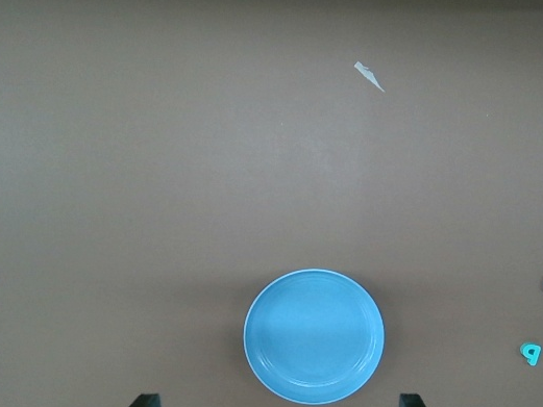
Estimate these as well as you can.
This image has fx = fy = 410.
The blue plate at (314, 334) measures 19.7 cm across.
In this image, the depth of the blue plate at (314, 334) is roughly 58.6 cm.
